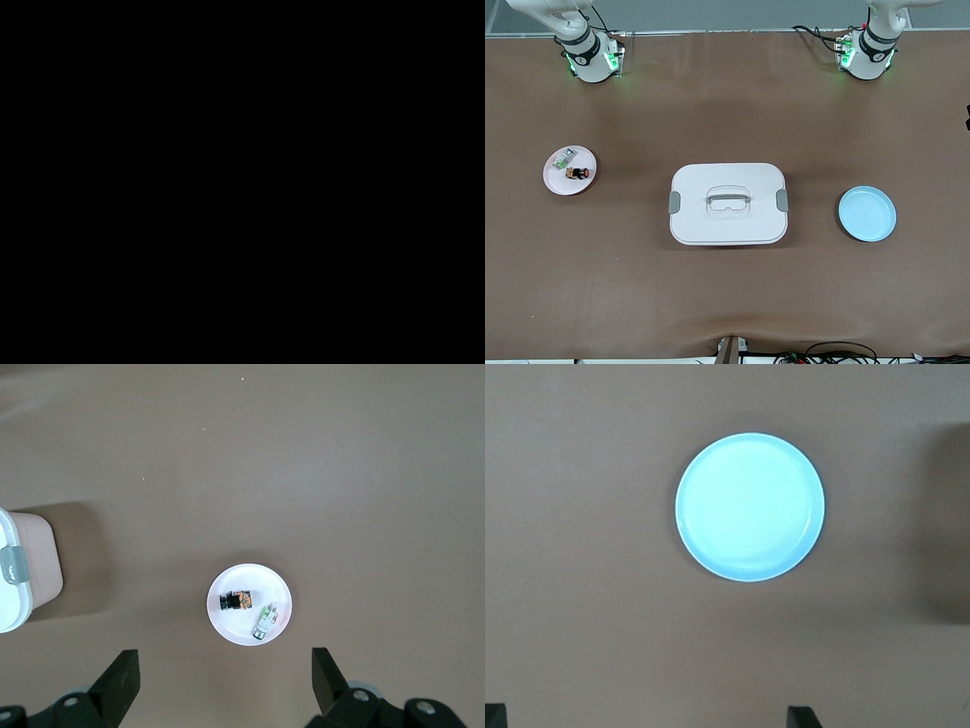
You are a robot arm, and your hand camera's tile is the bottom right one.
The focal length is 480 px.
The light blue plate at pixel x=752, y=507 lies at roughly 0.608m from the camera.
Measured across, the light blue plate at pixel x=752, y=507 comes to 0.188m.
